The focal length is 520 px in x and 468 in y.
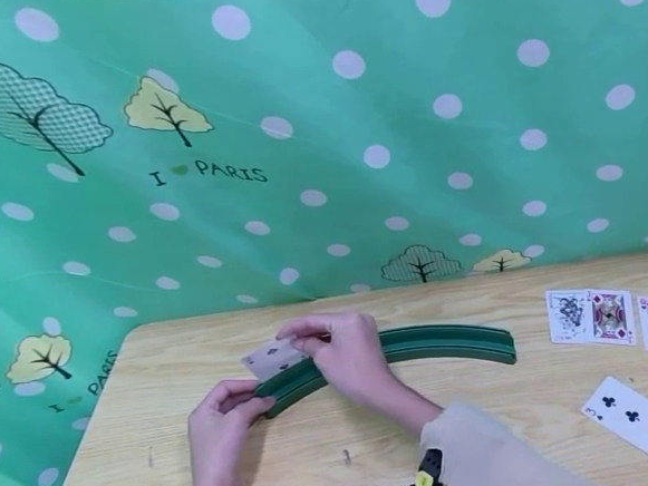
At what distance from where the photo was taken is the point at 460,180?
0.528 meters

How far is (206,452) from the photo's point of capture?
20.61 inches

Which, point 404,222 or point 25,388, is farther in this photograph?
point 25,388

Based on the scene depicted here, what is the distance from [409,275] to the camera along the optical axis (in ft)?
2.213

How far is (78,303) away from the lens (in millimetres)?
706

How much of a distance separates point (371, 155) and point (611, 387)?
0.371 metres

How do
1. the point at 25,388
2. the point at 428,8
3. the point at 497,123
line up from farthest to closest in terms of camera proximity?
the point at 25,388, the point at 497,123, the point at 428,8

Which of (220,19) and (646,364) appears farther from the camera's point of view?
(646,364)

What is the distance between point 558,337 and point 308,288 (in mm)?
325

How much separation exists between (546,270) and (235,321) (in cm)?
42.2

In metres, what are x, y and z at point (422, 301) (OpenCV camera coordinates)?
(0.128, 0.085, 0.674)

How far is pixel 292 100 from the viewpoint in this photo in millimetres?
465

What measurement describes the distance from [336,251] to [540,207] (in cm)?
24.5

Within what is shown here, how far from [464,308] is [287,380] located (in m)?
0.231

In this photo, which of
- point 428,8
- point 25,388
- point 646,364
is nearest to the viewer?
point 428,8

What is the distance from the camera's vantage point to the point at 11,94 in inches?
19.02

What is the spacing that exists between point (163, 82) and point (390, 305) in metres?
0.388

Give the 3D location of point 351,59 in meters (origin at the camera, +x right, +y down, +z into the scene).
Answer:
(0.023, -0.171, 0.438)

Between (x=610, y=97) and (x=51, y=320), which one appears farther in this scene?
(x=51, y=320)

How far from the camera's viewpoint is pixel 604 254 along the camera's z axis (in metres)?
0.636

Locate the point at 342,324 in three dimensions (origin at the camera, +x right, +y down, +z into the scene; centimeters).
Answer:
(1.8, 8.5, 49.8)

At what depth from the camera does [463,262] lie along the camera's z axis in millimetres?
646

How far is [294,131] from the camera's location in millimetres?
486
